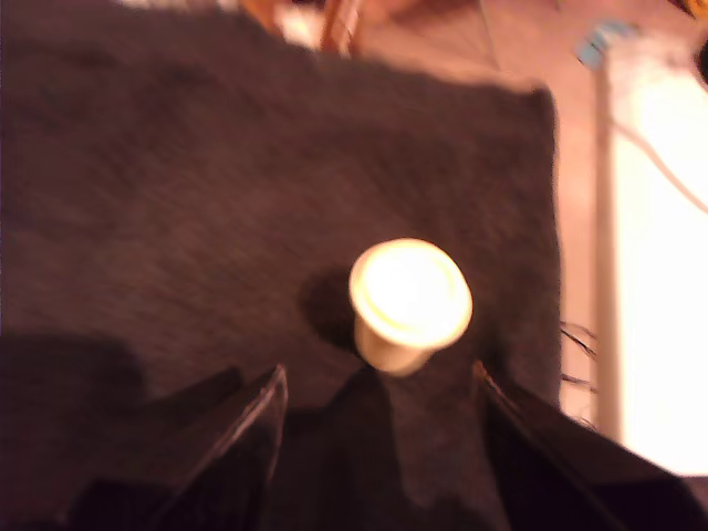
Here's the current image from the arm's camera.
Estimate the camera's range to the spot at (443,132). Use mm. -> The range from the camera to the spot at (443,132) is 259 mm.
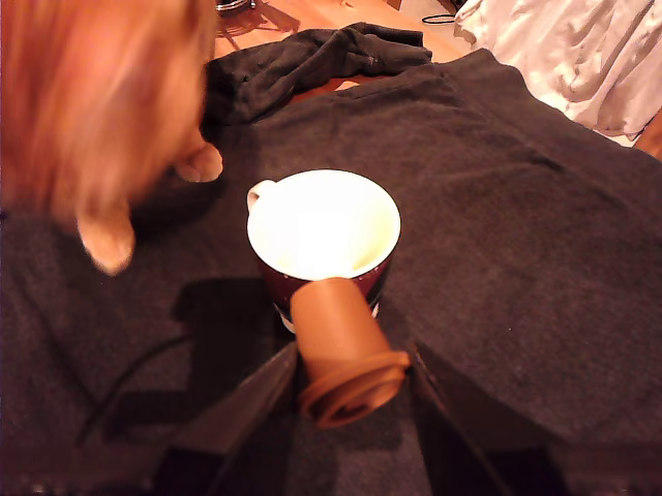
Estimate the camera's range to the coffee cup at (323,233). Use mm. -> The range from the camera to the coffee cup at (323,233) is 293 mm.
